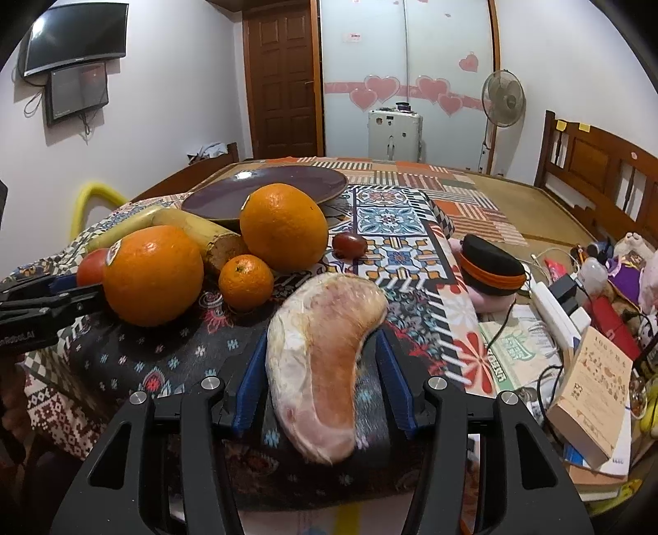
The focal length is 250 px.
What's the z-distance of the point at (225,75) from the camera in m? Reply in plain English. Answer: Along the camera's viewing axis, the point at (225,75) is 1.919 m out.
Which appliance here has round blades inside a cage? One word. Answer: Fan
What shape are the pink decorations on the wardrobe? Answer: They are heart-shaped.
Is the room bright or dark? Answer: The room is brightly lit.
Find the real distance, not the image one, between the peeled pomelo segment @ (325,362) and the point at (462,363). I need it in m. Reply in plain English. Answer: The real-world distance between the peeled pomelo segment @ (325,362) and the point at (462,363) is approximately 0.075 m.
